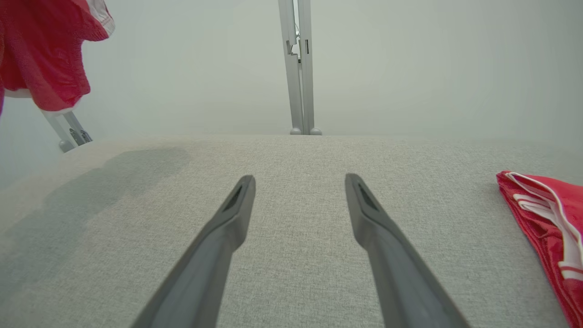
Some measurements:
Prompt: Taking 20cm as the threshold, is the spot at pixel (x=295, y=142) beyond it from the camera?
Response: Yes

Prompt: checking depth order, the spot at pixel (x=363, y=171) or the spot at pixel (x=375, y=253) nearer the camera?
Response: The spot at pixel (x=375, y=253)

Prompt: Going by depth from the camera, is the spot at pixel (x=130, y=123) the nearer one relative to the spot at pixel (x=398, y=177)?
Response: No

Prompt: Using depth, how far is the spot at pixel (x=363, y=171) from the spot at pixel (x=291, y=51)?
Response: 45.6cm

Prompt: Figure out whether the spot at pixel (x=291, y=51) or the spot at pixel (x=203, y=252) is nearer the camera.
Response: The spot at pixel (x=203, y=252)

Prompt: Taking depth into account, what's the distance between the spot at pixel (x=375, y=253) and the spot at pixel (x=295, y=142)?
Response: 35.9cm

